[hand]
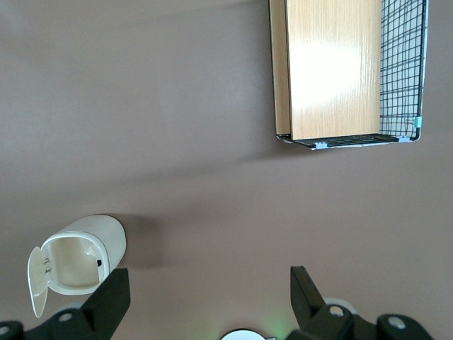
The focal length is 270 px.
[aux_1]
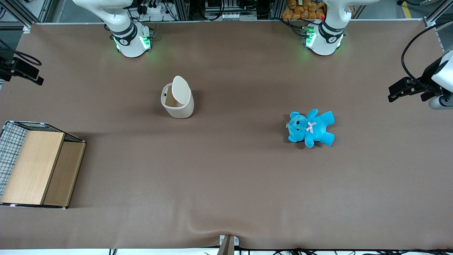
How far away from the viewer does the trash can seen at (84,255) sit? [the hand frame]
about 62.5 cm

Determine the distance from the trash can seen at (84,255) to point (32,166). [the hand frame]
about 24.3 cm

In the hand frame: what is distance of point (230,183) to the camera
about 65.3 cm

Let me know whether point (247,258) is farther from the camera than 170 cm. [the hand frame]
no

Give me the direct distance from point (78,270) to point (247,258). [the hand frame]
about 39.1 cm

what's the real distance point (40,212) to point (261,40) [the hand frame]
about 65.8 cm

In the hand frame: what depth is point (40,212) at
about 65.7 cm

